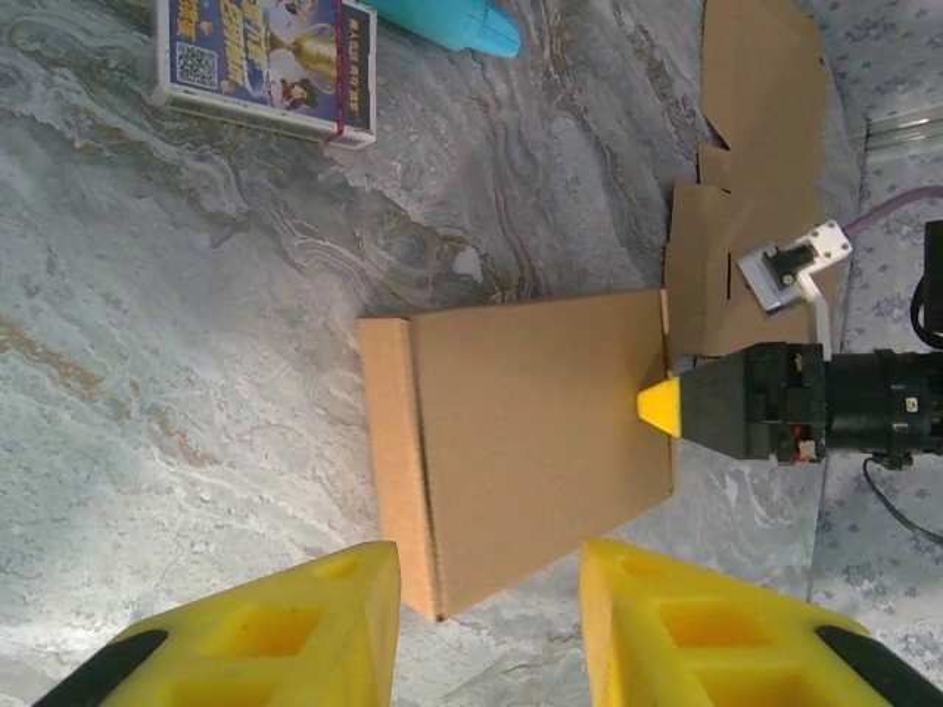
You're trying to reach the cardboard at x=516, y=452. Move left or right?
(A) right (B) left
A
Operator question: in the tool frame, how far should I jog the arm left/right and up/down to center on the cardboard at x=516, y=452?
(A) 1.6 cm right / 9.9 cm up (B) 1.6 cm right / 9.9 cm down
B
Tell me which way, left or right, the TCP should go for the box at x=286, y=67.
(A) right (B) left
B
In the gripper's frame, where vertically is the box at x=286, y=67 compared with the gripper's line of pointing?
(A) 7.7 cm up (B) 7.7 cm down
A
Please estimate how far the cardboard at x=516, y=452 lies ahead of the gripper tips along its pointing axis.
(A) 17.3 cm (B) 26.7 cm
A
